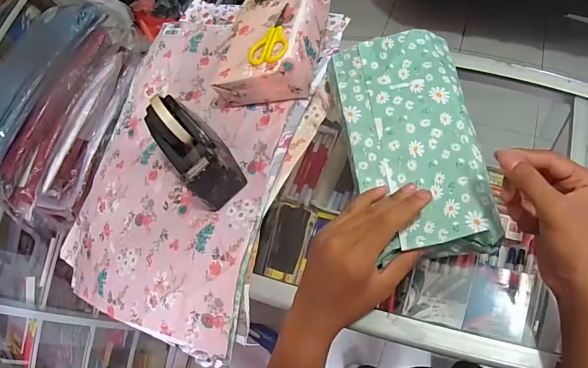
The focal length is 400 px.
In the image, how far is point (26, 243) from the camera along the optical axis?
1.017 metres

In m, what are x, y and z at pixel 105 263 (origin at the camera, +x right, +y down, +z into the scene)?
(-0.287, 0.105, 0.543)

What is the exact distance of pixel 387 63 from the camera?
1.435 ft

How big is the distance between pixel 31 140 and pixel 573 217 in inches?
27.74

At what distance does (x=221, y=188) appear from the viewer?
19.70 inches

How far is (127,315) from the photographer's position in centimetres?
50.4

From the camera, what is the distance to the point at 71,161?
1.983 feet

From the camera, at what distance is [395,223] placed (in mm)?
314

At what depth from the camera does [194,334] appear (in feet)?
1.554

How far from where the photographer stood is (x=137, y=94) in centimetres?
64.4

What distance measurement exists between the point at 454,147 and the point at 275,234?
0.395 metres

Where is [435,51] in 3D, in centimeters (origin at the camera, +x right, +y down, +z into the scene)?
(15.5, -15.8, 42.4)

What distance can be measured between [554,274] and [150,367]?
5.307 ft

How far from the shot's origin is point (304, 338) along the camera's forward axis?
0.356 meters

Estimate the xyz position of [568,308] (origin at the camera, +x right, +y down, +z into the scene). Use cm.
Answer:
(22.4, 9.8, 26.0)
